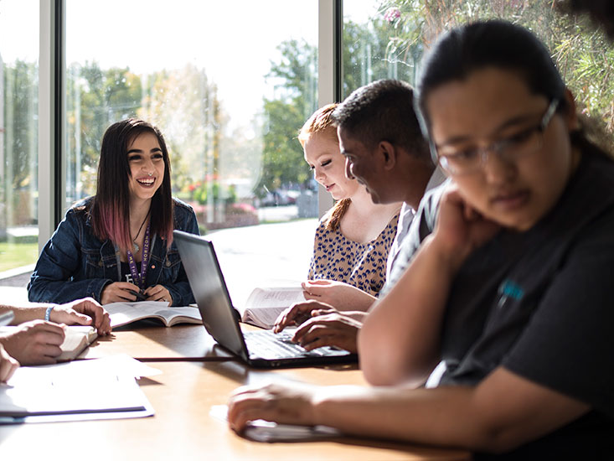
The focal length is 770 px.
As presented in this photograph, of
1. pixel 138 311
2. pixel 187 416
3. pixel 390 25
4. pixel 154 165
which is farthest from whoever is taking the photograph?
pixel 390 25

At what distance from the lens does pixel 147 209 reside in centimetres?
326

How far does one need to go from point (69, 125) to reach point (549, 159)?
3627 mm

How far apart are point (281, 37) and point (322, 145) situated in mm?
1264

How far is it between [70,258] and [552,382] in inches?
91.9

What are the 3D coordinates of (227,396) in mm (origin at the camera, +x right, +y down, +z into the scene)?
(-163, 340, 1557)

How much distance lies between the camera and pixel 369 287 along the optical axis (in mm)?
2891

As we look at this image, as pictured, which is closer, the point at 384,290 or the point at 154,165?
the point at 384,290

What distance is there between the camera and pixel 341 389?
130 centimetres

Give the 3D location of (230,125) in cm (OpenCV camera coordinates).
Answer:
(-44, -60, 434)

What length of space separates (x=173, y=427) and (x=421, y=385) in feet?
1.72

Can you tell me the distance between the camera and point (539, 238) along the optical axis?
4.08 feet

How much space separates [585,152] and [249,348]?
40.3 inches

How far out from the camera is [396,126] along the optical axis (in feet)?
7.37

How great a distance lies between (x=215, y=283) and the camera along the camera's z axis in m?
1.88

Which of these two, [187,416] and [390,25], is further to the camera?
[390,25]

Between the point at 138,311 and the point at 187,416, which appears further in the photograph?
the point at 138,311

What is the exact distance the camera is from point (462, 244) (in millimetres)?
1330

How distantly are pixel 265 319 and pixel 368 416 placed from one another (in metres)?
1.24

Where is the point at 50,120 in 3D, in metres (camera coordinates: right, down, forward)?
(-1.45, -0.62, 4.26)

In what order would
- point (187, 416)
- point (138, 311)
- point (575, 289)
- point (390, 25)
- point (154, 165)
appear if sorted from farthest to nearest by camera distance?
point (390, 25) > point (154, 165) > point (138, 311) > point (187, 416) > point (575, 289)

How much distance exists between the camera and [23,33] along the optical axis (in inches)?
165

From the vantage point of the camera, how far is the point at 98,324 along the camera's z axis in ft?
7.49
